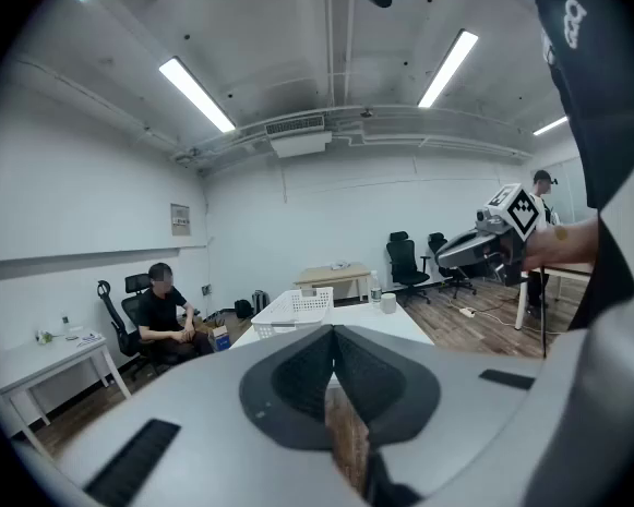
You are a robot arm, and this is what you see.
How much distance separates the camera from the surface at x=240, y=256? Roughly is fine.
Around 3.1 meters
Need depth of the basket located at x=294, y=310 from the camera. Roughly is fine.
Around 0.8 meters
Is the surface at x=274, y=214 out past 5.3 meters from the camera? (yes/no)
No
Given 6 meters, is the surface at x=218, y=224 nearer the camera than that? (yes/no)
Yes
